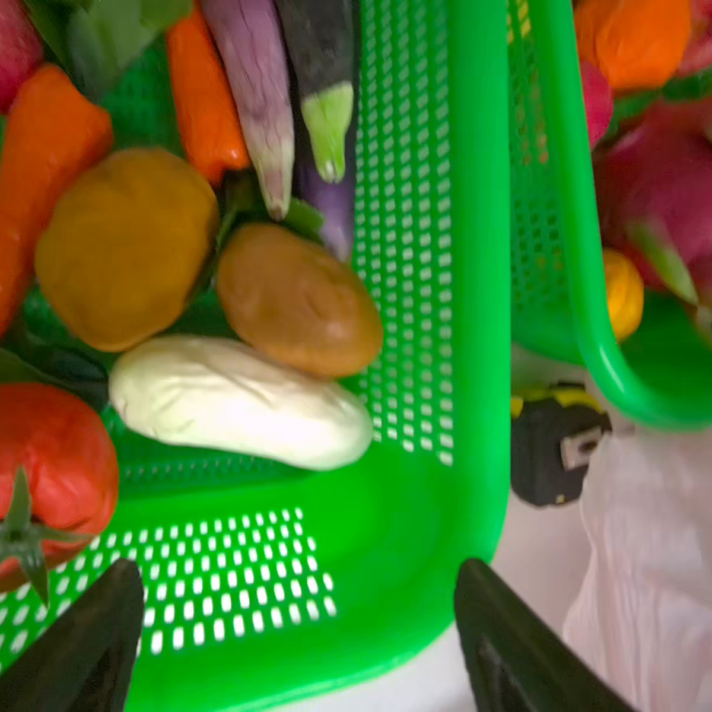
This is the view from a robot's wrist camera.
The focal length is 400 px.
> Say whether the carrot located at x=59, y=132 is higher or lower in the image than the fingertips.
Higher
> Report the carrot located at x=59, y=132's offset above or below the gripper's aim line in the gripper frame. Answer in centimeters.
9.2cm up
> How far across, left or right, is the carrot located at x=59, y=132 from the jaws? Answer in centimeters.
9.8cm left
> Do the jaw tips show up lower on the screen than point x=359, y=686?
No
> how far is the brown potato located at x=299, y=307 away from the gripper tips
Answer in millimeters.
Approx. 105mm
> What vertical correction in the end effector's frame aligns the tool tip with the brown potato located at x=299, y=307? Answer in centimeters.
2.8cm up
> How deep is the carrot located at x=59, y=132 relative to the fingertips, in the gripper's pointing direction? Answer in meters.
Approx. 0.125m
